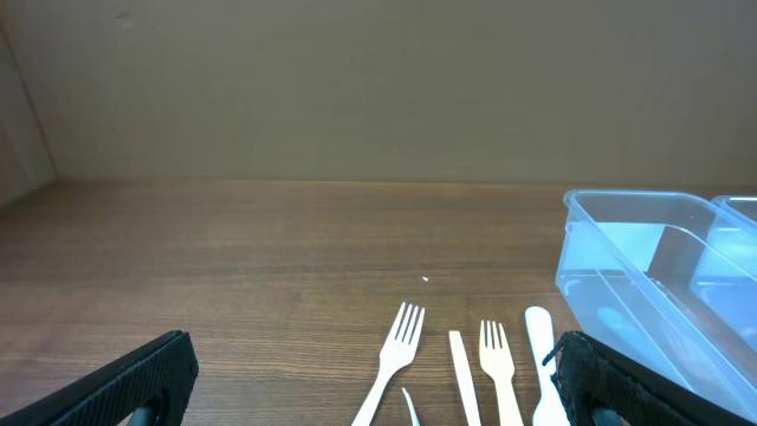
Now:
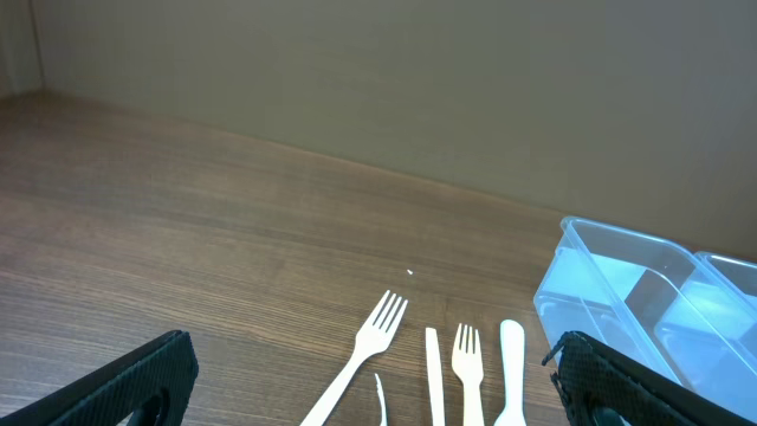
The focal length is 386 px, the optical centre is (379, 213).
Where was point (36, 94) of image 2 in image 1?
[51, 185]
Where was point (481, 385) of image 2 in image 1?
[514, 379]
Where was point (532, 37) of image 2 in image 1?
[500, 21]
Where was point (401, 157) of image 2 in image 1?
[400, 167]
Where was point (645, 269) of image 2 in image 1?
[664, 226]
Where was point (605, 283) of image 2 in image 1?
[616, 251]
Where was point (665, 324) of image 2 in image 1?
[700, 278]
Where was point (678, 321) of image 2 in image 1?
[711, 272]
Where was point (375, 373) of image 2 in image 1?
[403, 387]
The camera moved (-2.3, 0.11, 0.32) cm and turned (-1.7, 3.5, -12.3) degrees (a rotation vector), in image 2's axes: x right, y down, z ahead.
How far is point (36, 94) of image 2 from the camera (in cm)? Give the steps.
In image 1: (51, 185)
Lens distortion: small
Corrected for the turn = (51, 185) rotated by (1.7, -3.5, 12.3) degrees = (22, 95)
Parallax in x = 22 - 36 = -14 px
Pixels from centre = 22 - 379 = -357 px
Depth = (focal length * move right - pixels from centre * move ahead) / parallax = (386 * (-2.3) - (-357) * 0.32) / (-14) = (-887.8 - (-114.24)) / (-14) = -773.56 / (-14) = 55.3 cm
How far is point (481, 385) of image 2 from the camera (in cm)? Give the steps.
In image 1: (514, 379)
Lens distortion: small
Corrected for the turn = (514, 379) rotated by (1.7, -3.5, 12.3) degrees = (451, 385)
Parallax in x = 451 - 481 = -30 px
Pixels from centre = 451 - 379 = 72 px
Depth = (focal length * move right - pixels from centre * move ahead) / parallax = (386 * (-2.3) - 72 * 0.32) / (-30) = (-887.8 - 23.04) / (-30) = -910.84 / (-30) = 30.4 cm
